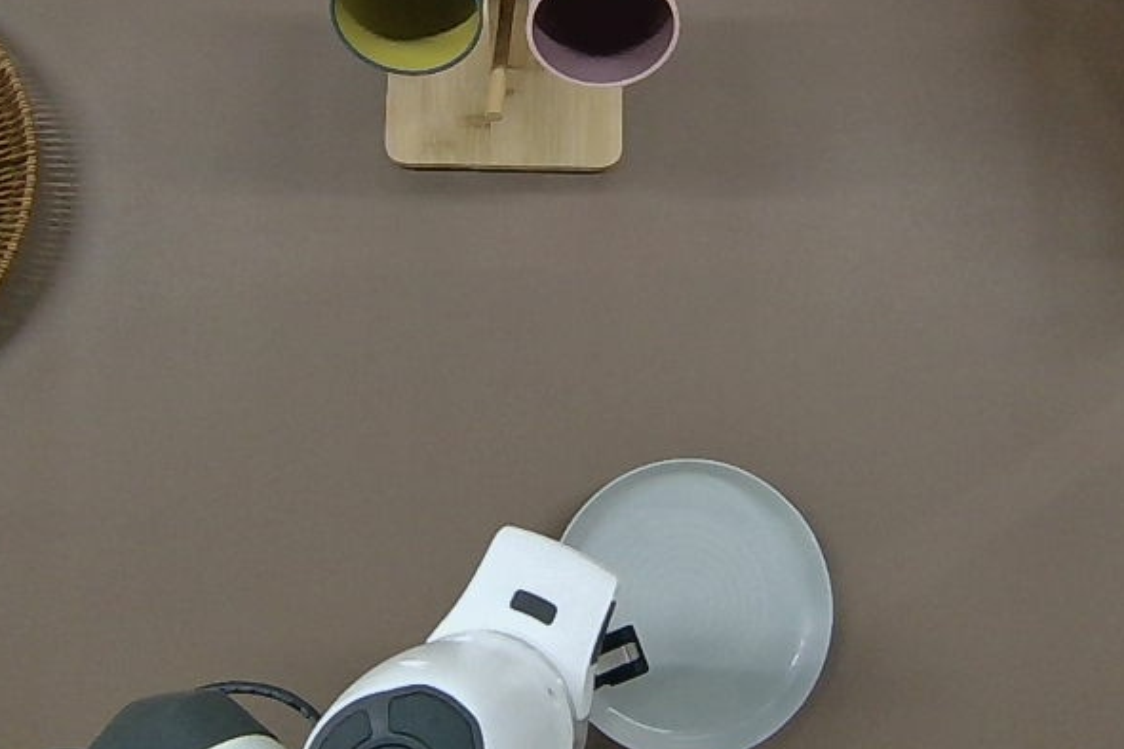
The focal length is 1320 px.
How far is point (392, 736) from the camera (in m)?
0.471
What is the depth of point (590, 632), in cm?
60.8
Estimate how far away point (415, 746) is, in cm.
46.9
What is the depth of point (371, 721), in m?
0.474
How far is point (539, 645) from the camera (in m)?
0.605
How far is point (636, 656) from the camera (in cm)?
71.9
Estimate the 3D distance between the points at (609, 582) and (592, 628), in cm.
2.3
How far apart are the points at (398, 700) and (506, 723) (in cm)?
4.4
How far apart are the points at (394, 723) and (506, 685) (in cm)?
6.0
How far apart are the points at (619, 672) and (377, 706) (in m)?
0.273
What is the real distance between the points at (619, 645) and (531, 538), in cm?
12.8
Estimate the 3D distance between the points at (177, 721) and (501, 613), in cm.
15.1
